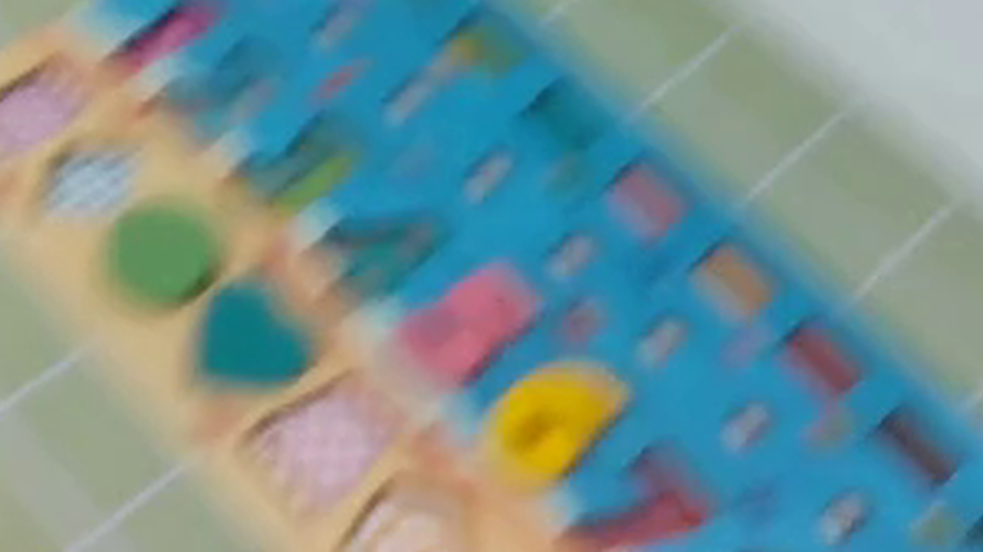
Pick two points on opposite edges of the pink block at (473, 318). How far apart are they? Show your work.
True span ≈ 4.1 cm
Endpoints: (422, 362), (520, 280)
Span in pixels = sqrt((520 - 422)^2 + (362 - 280)^2) = 128 px
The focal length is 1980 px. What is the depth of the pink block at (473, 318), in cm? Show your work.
Depth = focal length * true span / span in pixels = 1980 * 4.1 / 128 = 63.4 cm
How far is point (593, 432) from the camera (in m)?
0.590
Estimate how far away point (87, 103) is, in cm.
64.3
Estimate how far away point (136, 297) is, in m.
0.595
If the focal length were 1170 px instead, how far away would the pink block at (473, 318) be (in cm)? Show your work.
Depth = focal length * true span / span in pixels = 1170 * 4.1 / 128 = 37.5 cm
